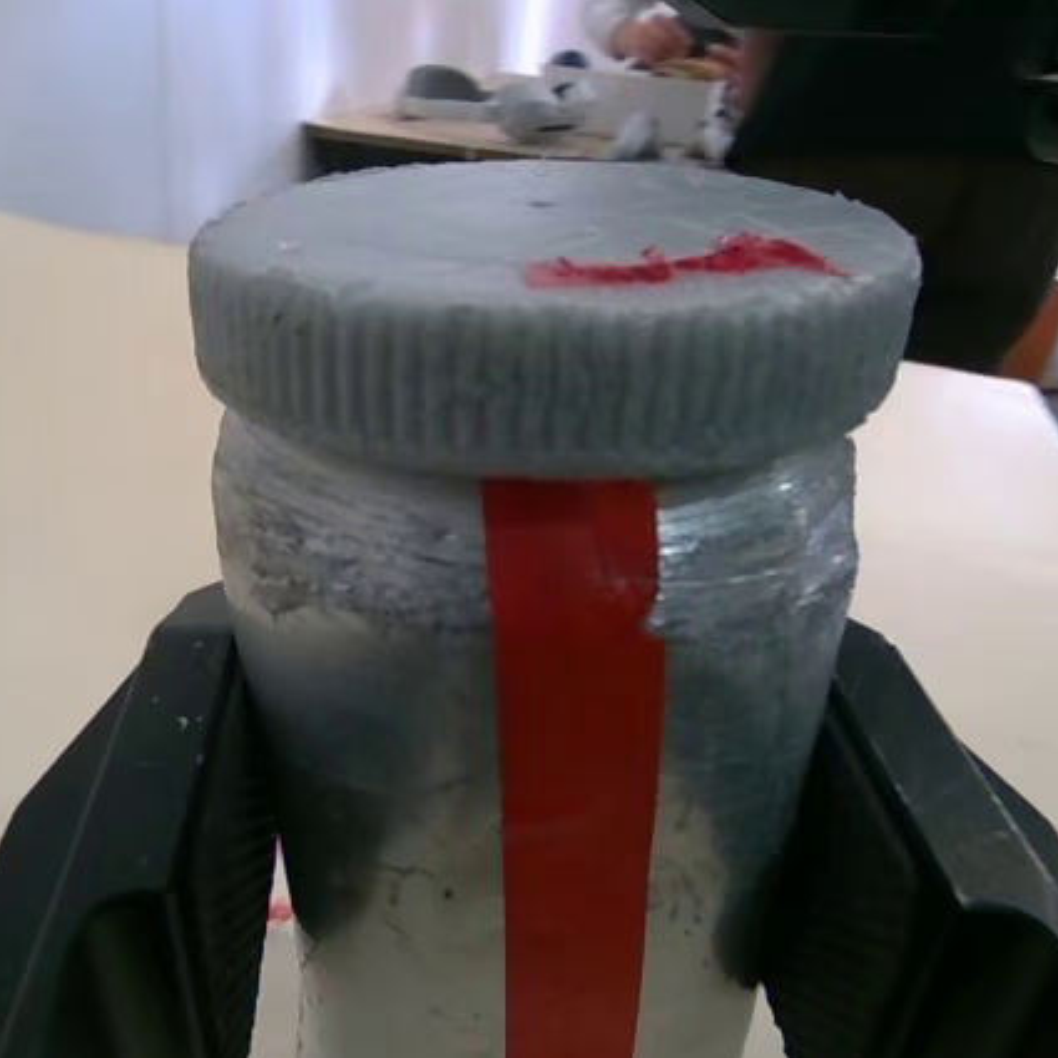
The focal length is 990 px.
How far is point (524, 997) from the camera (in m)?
0.07
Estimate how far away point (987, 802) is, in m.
0.06
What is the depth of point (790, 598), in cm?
6.1
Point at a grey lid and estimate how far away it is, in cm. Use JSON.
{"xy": [556, 312], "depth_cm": 5.3}
